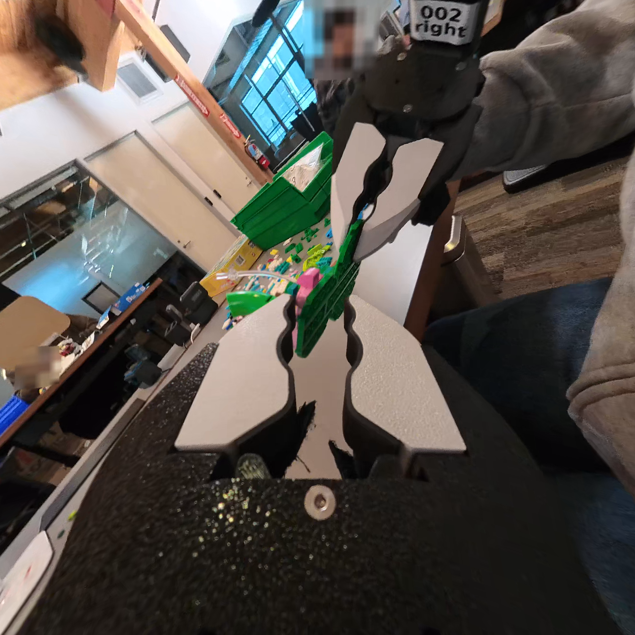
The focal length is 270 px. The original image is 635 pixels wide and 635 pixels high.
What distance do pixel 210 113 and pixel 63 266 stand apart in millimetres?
2518

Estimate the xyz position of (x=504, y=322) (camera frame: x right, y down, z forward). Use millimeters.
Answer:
(221, 6, 314)

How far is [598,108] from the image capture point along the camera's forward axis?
0.706 feet

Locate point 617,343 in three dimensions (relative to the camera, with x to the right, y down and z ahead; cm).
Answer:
(16.2, 1.4, 14.4)

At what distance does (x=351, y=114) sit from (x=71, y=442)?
2756 mm

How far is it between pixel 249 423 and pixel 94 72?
209.84 inches

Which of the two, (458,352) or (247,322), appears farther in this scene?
(458,352)

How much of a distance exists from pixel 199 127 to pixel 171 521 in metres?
5.84

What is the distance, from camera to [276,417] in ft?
0.23

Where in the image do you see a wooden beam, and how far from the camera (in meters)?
[162,55], 2.895 meters

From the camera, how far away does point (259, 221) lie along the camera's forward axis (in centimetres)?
71.0

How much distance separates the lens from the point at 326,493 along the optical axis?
0.05 m

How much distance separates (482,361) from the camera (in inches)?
12.44

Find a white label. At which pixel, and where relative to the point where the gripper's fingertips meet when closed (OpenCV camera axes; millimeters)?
(439, 22), offset (73, -168, 17)

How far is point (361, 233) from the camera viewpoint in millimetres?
174

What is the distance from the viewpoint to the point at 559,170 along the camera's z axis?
269 millimetres

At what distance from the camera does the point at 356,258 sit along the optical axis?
0.18 metres

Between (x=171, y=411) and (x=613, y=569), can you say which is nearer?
(x=171, y=411)

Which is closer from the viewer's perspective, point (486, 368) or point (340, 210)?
point (340, 210)
